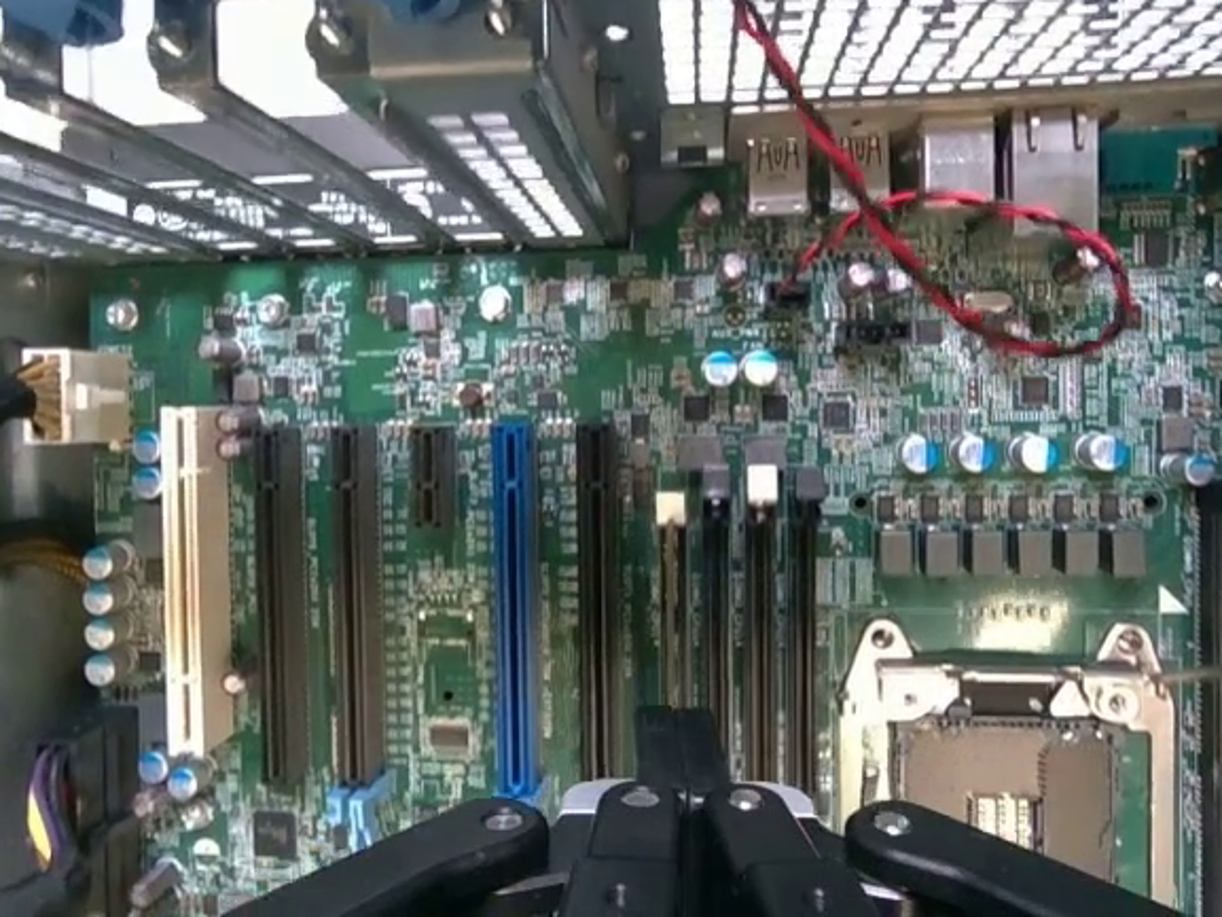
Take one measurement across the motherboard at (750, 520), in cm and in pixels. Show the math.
Real span: about 27.8 cm
Edges: (98, 520), (1216, 520)
Apparent span = 1216 - 98 = 1118 px
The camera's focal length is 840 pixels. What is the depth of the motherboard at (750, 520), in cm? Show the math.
Depth = focal length * real span / apparent span = 840 * 27.8 / 1118 = 20.9 cm
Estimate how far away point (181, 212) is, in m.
0.170
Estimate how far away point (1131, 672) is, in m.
0.191
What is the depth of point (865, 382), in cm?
20.1
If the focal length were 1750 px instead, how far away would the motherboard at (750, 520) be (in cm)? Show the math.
Depth = focal length * real span / apparent span = 1750 * 27.8 / 1118 = 43.5 cm
